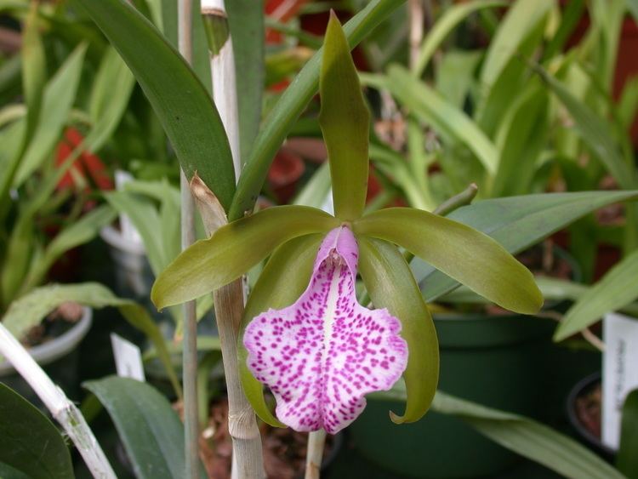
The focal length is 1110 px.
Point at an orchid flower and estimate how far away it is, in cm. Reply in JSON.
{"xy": [325, 270], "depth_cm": 26.2}
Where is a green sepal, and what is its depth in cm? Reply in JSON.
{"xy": [343, 124], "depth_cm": 24.9}
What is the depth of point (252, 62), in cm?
32.5
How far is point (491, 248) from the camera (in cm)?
25.1
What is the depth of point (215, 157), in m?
0.250
